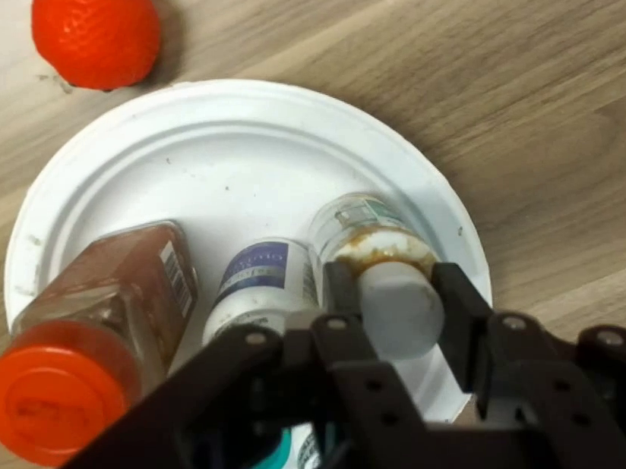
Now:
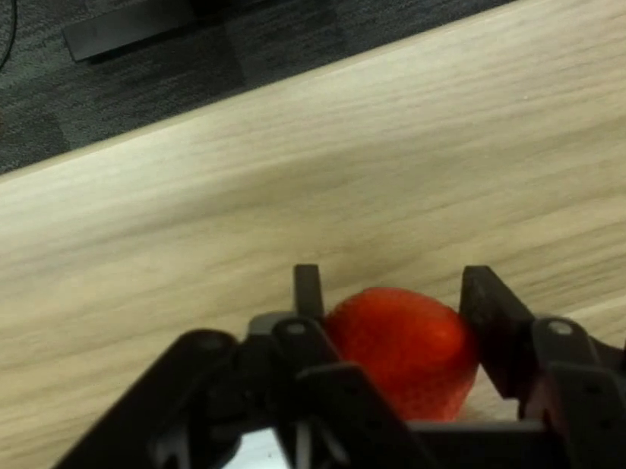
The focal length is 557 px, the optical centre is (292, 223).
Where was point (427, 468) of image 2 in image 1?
on the gripper
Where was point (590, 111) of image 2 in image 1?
out of view
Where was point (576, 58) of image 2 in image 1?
out of view
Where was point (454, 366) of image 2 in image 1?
moved
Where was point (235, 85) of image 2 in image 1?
out of view
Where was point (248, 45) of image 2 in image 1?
out of view
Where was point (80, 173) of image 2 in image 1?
out of view
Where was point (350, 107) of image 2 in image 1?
out of view
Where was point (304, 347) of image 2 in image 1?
on the gripper
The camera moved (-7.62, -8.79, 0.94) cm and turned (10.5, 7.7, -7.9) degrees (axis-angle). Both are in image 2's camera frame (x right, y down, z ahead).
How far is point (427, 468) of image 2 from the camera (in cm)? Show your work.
Match in image 1: it moves with the camera, so can't triangulate
Estimated depth ≈ 7.5 cm
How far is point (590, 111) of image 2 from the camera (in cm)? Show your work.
Match in image 1: out of view, so can't triangulate
Estimated depth ≈ 21.5 cm
